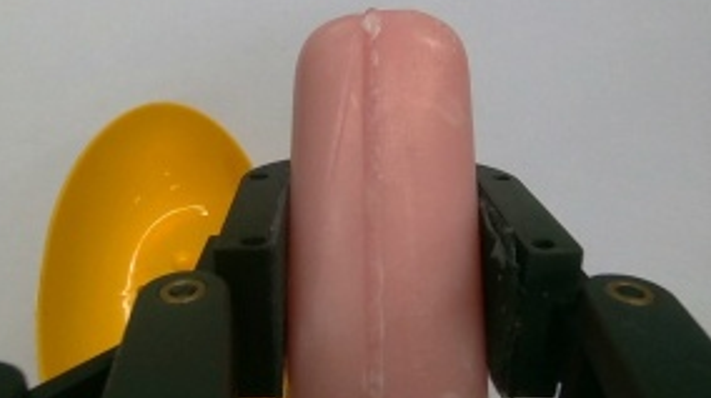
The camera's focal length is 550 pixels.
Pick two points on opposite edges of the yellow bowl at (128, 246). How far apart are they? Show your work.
Real span ≈ 8.0 cm
Edges: (38, 321), (215, 122)
Span in the image = √((215 − 38)² + (321 − 122)²) = 266 px
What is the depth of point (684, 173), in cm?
24.3
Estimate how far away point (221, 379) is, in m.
0.061
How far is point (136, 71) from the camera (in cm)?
25.0
